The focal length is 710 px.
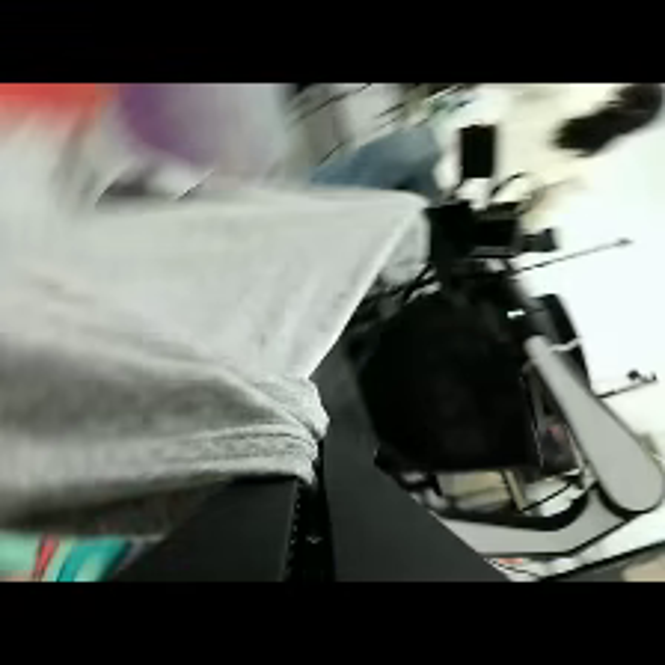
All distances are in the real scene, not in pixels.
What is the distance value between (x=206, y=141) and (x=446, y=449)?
1.069 m

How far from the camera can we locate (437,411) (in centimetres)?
173.8

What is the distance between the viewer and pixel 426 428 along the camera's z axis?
1752 millimetres

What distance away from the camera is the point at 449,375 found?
1.724 meters

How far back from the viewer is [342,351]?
1.285 metres

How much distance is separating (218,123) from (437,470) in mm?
1066

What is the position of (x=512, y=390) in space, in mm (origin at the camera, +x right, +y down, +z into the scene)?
(461, 105, 1631)

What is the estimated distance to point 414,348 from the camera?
5.851 feet

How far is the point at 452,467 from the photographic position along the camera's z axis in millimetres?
1701

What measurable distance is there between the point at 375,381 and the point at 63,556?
134.7cm

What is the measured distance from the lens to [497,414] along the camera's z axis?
1647 mm

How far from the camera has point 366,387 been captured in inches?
72.22

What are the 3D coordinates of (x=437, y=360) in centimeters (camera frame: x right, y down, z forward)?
(31.2, 4.0, 174.7)

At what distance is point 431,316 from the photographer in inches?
69.64

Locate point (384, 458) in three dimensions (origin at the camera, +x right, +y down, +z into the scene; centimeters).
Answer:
(18.7, 28.8, 179.6)
